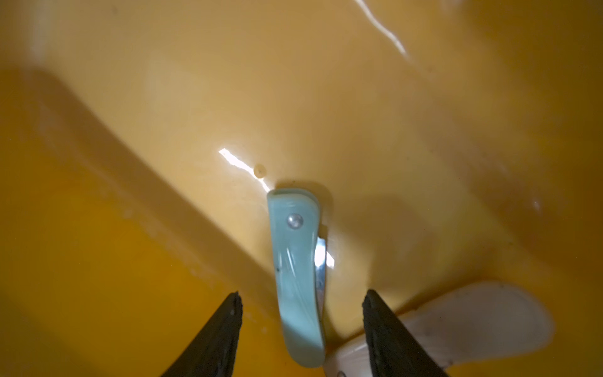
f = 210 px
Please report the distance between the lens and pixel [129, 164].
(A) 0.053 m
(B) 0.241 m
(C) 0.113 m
C
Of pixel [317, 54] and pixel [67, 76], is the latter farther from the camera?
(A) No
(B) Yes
B
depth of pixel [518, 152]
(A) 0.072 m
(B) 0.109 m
A
